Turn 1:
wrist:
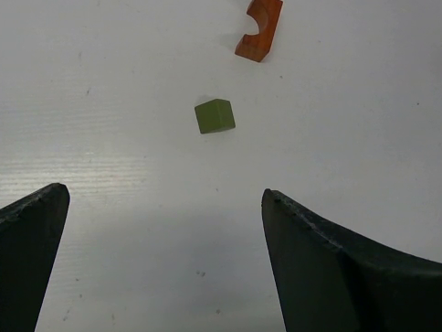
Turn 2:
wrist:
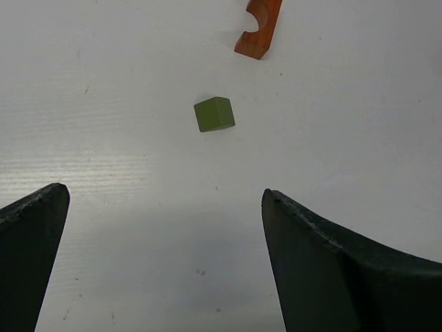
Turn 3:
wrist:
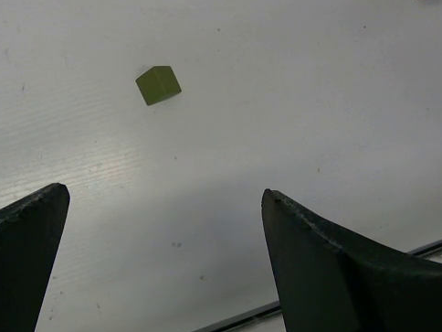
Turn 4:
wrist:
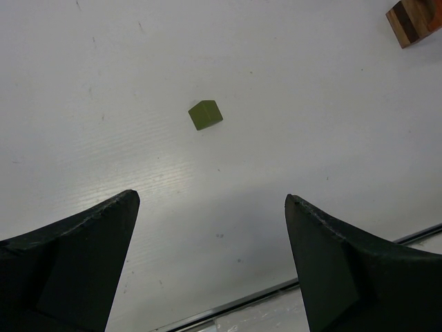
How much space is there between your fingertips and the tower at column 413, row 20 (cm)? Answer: 41.5
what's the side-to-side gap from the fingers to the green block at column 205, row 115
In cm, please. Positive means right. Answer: -1.5
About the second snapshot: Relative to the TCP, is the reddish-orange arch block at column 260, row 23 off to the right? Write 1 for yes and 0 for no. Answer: 1
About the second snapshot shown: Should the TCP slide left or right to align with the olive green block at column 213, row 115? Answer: right
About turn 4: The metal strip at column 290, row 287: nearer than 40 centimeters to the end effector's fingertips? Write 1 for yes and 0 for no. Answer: 1
